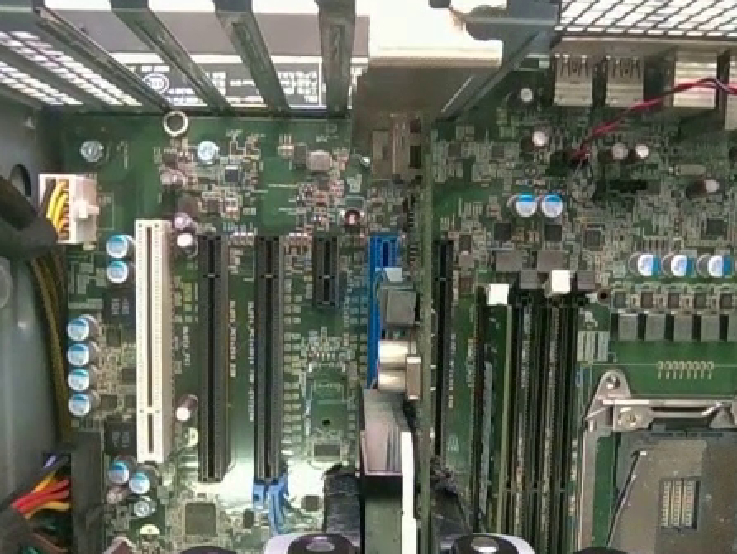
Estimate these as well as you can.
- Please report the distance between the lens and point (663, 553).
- From the viewpoint of this photo, point (663, 553) is 9.8in away.
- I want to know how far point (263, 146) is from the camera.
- Point (263, 146) lies at roughly 9.2in from the camera.
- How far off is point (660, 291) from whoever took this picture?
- The camera is separated from point (660, 291) by 9.6in.
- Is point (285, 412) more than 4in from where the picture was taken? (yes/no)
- Yes.
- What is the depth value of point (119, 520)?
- The depth of point (119, 520) is 9.4in.
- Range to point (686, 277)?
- Relative to the camera, point (686, 277) sits at a depth of 9.6in.
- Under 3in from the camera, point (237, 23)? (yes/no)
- No.
